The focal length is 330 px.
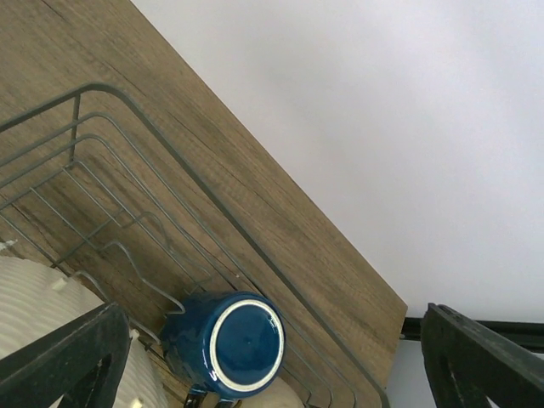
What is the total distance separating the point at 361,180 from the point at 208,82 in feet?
0.778

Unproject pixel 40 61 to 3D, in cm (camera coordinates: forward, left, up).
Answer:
(32.4, 22.7, 14.1)

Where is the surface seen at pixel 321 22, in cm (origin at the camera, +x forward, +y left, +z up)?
(31.3, -4.9, 17.2)

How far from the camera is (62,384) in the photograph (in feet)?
0.220

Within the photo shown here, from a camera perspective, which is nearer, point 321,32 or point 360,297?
point 321,32

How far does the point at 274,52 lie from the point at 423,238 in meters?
0.305

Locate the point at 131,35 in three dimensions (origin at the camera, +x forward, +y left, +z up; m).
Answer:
(0.389, 0.165, 0.200)

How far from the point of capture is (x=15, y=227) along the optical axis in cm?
28.1

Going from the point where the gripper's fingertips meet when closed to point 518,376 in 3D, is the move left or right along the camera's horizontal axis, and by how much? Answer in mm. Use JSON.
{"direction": "right", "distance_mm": 43}

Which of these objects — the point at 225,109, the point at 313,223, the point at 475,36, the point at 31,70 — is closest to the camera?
the point at 475,36

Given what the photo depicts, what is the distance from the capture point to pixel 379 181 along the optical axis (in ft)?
1.361

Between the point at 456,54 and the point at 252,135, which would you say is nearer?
the point at 456,54

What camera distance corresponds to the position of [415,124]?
0.340 metres

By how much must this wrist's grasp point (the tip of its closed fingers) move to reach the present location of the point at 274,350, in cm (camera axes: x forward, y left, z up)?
(18.4, -0.2, -9.0)

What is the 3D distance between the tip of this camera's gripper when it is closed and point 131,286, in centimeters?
27.2

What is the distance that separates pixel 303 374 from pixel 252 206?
0.731 ft

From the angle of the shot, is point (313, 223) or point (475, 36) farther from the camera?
point (313, 223)

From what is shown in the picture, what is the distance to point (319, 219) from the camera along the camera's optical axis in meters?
0.500

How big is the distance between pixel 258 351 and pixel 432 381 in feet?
0.669

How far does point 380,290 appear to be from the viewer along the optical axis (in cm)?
54.3

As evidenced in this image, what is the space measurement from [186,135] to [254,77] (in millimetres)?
107

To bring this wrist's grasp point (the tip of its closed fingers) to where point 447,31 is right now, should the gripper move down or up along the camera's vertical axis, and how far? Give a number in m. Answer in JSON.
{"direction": "up", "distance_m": 0.176}

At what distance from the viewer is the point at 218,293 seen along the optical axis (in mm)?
299

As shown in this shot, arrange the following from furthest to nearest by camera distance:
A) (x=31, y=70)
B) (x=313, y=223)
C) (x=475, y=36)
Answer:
(x=313, y=223), (x=31, y=70), (x=475, y=36)

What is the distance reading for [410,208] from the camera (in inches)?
16.55

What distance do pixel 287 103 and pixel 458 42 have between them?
185mm

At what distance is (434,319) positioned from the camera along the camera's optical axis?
0.088 m
